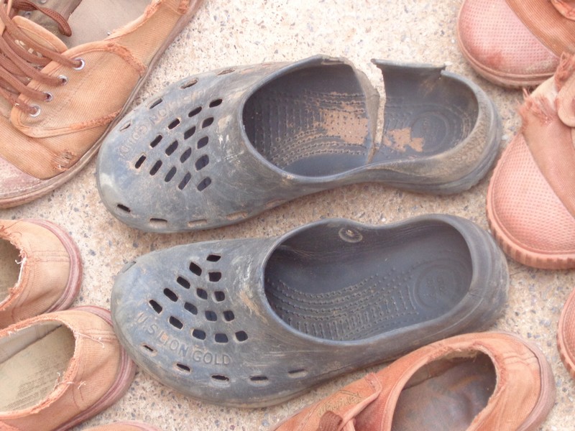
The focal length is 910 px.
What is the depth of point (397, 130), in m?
0.625
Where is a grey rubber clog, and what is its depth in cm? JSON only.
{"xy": [290, 141], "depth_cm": 63.2}
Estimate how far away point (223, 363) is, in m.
0.603
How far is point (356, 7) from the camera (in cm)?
67.3
